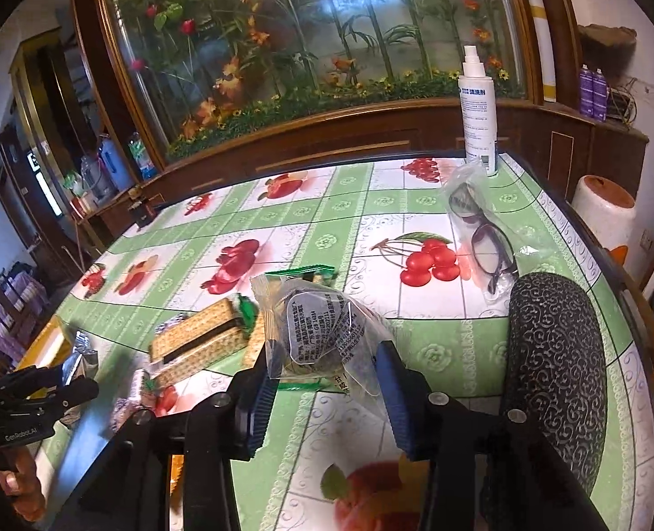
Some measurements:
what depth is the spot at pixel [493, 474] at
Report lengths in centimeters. 4.8 centimeters
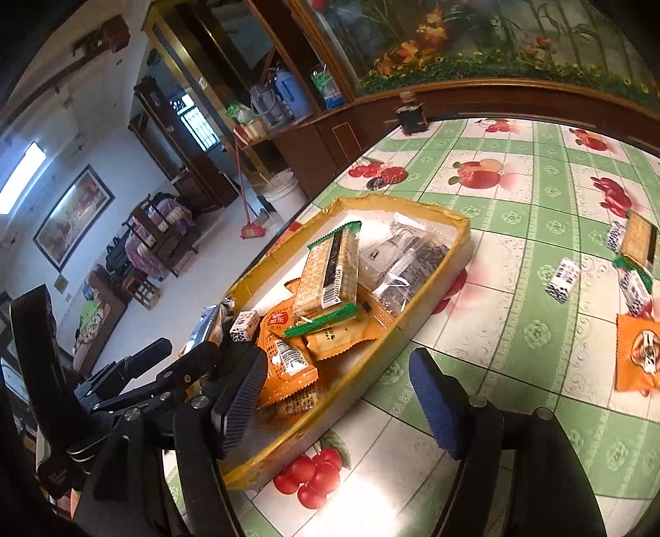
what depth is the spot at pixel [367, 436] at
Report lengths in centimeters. 15.7 centimeters
